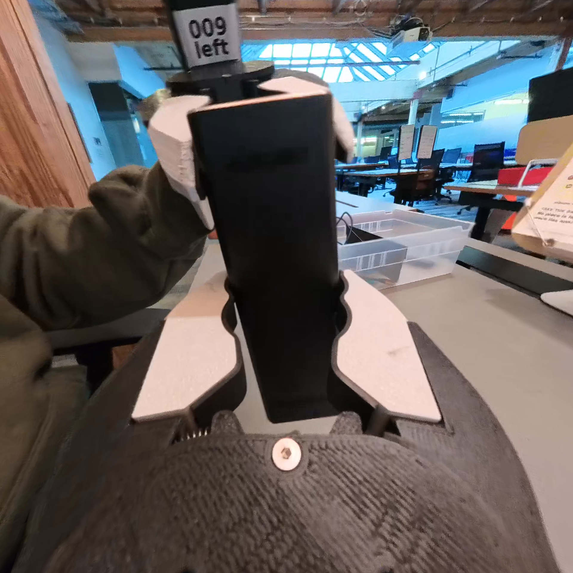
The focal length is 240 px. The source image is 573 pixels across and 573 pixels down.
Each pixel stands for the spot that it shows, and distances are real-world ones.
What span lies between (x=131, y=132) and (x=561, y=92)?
5.816 meters

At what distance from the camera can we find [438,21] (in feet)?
14.011

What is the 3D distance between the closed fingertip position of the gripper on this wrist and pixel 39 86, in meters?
0.901

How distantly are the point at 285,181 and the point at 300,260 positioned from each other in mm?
31

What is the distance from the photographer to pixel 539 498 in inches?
6.53

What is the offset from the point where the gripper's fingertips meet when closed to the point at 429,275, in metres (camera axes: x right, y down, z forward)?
(0.279, -0.013, 0.327)

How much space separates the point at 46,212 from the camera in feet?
0.792

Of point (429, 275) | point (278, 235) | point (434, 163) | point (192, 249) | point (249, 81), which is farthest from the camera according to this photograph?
point (434, 163)

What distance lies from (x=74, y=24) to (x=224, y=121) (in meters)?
6.052

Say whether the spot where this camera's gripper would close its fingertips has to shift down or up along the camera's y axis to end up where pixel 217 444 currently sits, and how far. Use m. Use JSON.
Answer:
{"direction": "down", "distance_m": 0.041}

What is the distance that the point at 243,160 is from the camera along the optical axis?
84 millimetres

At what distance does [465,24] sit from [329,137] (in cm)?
723.2

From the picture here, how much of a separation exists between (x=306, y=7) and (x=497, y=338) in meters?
6.048

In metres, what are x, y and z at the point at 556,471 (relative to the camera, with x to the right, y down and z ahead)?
(0.201, 0.138, 0.179)

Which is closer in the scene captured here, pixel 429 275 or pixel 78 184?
pixel 429 275

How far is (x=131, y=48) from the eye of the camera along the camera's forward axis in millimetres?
4441

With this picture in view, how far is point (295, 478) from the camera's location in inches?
1.83

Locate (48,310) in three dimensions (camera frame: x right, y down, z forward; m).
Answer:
(-0.258, 0.026, 0.261)

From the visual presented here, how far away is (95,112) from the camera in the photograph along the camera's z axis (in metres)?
4.207

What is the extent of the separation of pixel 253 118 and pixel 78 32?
242.55 inches

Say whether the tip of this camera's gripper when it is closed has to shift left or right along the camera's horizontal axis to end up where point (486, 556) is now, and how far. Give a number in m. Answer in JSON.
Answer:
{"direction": "right", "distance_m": 0.032}

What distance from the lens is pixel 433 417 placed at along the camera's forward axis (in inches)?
2.39

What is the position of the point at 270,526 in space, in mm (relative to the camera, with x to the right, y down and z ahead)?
(-3, 41, 41)

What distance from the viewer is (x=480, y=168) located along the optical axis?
3676 millimetres

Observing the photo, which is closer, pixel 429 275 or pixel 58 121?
pixel 429 275

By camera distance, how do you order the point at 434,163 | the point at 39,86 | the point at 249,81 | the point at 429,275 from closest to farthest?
the point at 249,81, the point at 429,275, the point at 39,86, the point at 434,163

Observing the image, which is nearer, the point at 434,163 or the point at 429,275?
the point at 429,275
